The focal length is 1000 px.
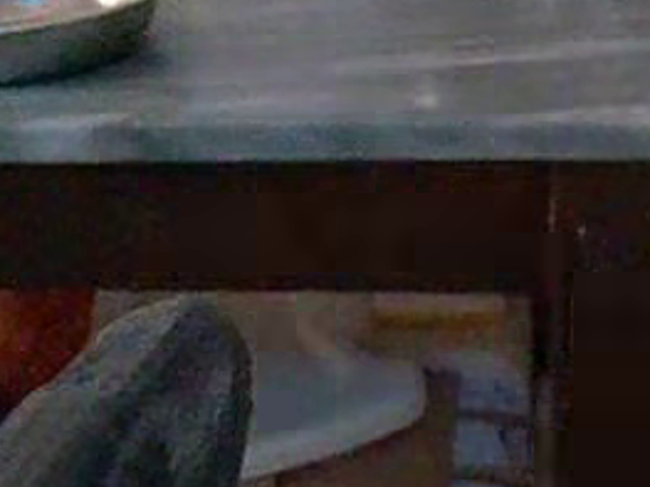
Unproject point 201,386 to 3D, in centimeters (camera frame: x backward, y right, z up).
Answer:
(-8.9, -1.0, -1.2)

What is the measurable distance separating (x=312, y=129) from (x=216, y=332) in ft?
0.94

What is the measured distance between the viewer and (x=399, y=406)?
87.1cm

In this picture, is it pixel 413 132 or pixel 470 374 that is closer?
pixel 413 132

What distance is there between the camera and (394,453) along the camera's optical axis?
855 millimetres

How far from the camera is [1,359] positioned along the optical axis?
3.519 ft

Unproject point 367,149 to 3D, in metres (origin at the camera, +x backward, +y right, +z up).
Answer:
(-0.381, 0.017, 0.036)

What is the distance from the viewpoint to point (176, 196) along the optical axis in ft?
1.35

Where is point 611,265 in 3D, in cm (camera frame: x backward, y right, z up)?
(-39.4, 11.6, -0.8)

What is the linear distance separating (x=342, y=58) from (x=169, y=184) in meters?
0.09

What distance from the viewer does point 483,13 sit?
0.48m

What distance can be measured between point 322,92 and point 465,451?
521mm

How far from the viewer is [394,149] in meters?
0.38

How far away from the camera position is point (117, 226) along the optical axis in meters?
0.43

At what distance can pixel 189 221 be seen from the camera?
422 mm

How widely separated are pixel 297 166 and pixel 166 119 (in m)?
0.05

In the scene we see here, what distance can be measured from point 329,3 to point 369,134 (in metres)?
0.16

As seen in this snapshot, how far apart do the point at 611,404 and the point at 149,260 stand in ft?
0.69

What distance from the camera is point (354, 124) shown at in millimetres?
374
